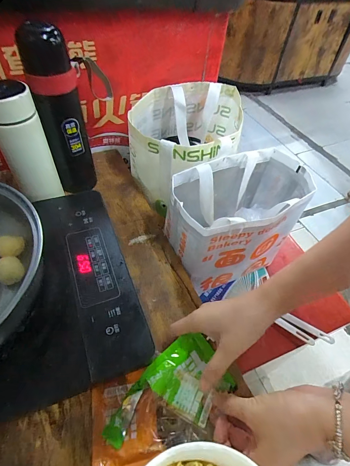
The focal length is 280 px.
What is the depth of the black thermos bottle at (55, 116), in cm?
43.9
